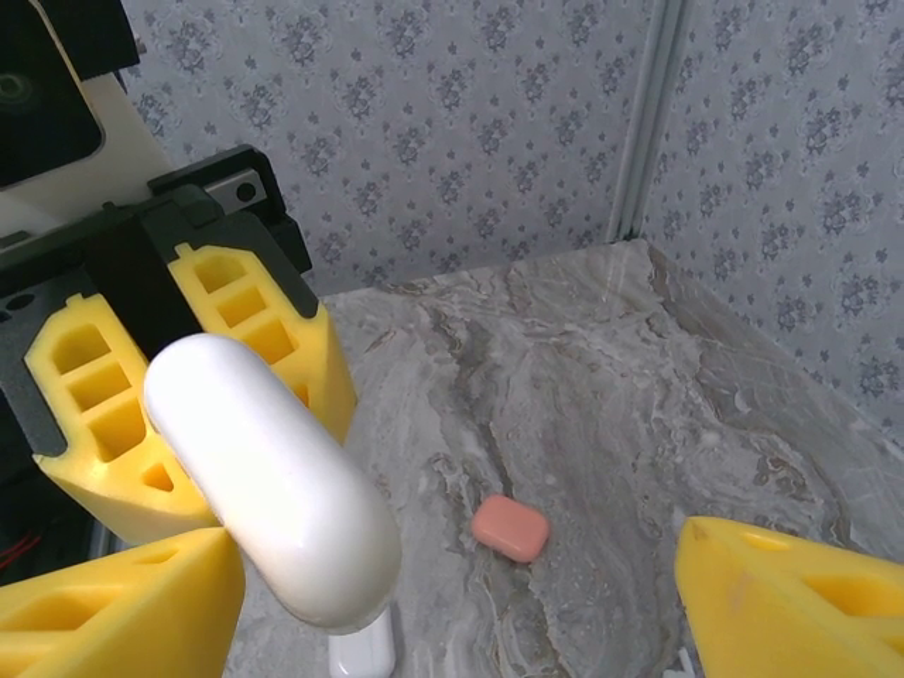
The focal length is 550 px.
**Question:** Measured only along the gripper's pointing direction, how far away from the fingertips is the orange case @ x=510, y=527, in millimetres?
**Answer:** 266 millimetres

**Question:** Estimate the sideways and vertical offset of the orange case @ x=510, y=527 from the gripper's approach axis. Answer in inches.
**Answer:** 1.8 inches to the right, 10.0 inches down

